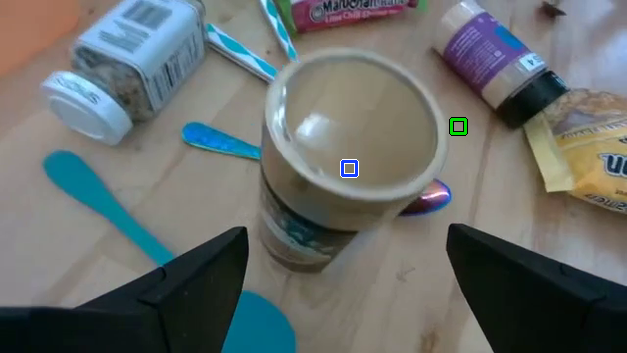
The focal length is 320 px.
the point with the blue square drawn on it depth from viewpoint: 87 millimeters
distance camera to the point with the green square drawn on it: 255 millimeters
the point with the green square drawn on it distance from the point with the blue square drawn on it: 203 millimeters
